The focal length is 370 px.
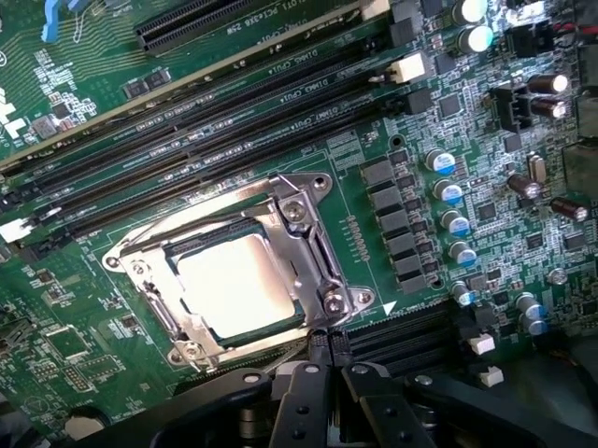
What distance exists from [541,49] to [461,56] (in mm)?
23

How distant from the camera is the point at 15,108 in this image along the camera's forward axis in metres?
0.13

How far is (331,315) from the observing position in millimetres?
159

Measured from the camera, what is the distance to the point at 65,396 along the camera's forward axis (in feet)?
0.61

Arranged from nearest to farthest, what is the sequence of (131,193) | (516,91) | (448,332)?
(516,91)
(131,193)
(448,332)

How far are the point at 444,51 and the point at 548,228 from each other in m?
0.09

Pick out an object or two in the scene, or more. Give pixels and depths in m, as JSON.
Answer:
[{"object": "cpu", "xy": [238, 281], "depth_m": 0.150}]

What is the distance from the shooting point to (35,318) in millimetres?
168

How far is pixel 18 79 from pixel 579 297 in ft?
0.80

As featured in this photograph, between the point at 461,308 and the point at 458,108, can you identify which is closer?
the point at 458,108

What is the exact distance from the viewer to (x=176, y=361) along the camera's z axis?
0.18 metres

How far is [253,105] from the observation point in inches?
5.10

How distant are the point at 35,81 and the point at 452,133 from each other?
151mm

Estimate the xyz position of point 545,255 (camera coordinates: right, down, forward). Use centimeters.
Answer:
(10.5, 1.2, 15.5)

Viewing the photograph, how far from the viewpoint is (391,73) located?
0.11 metres

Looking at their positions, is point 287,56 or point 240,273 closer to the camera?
point 287,56

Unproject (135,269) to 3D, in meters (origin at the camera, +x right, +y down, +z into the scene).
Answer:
(-0.067, 0.017, 0.151)

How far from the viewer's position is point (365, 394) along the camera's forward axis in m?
0.09
